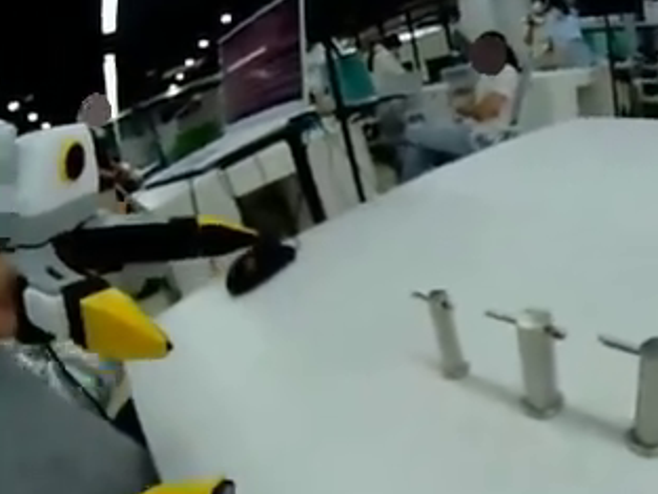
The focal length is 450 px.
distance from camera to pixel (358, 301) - 441mm
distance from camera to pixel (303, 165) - 1034mm
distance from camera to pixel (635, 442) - 174mm
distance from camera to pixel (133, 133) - 5178mm
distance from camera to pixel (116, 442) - 323mm
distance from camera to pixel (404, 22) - 5944mm
